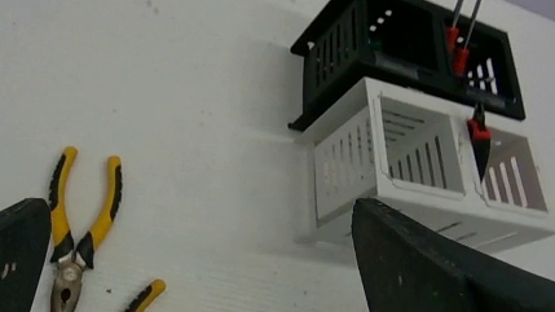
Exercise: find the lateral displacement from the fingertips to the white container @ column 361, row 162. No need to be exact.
right 115 millimeters

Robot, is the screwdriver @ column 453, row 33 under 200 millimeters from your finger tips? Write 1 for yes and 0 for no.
0

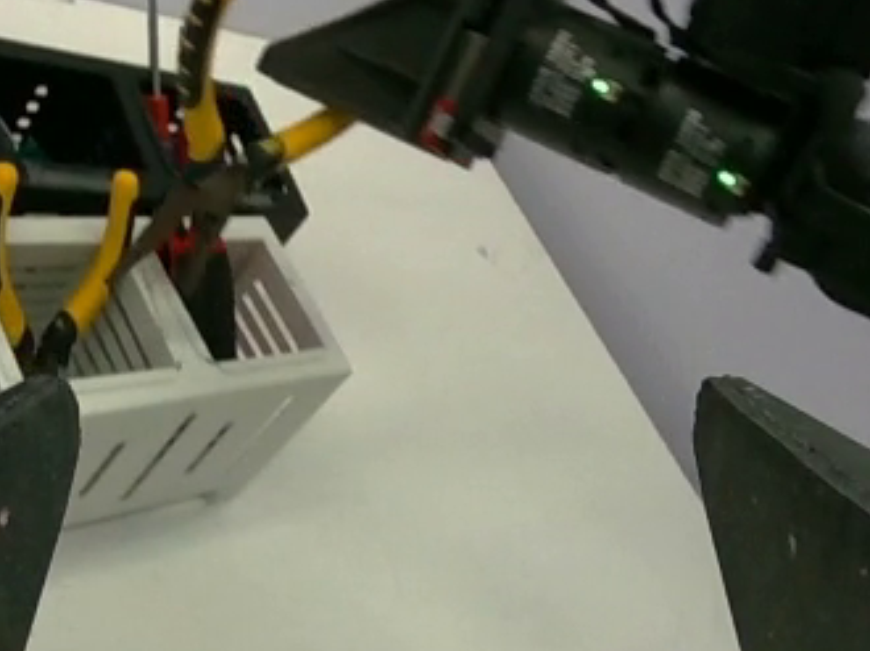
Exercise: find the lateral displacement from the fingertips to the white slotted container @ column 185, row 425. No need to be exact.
left 104 millimeters

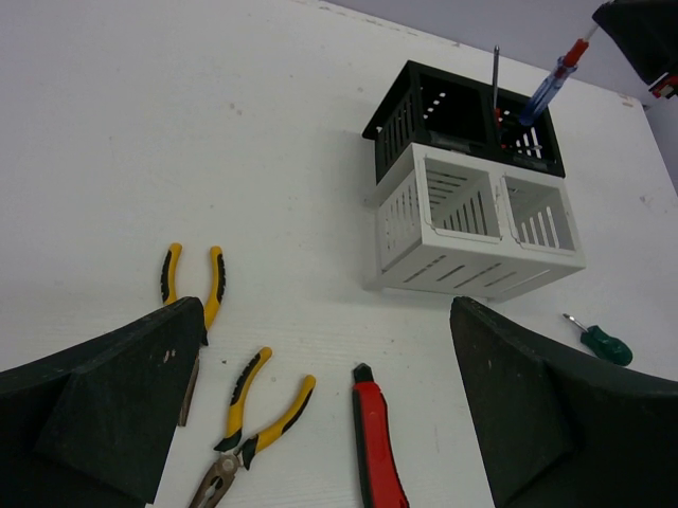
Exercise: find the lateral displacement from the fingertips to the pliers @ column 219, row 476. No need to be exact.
left 95 millimeters

